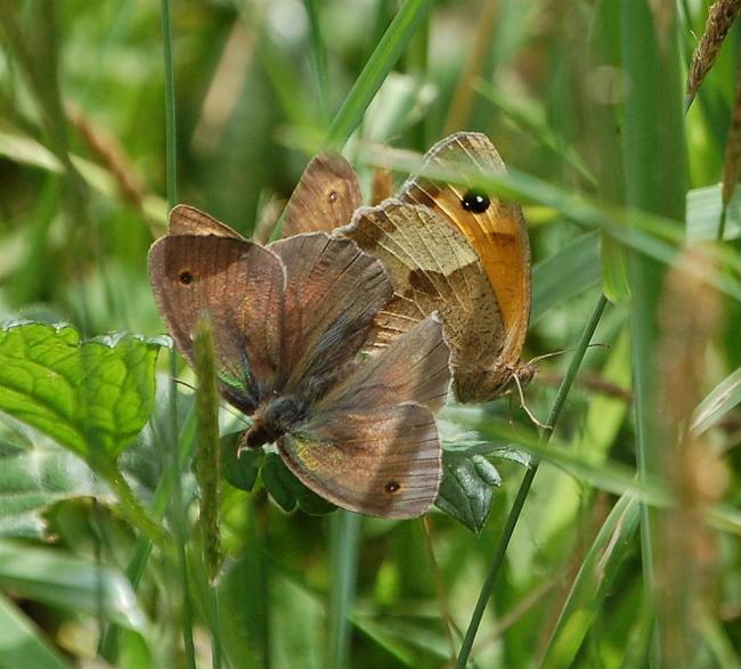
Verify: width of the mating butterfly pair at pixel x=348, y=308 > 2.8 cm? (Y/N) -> Y
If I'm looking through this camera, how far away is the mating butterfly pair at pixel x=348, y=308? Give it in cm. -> roughly 21.2 cm
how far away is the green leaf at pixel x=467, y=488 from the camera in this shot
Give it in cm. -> roughly 19.0 cm
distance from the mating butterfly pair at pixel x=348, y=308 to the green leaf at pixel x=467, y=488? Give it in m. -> roughly 0.031 m
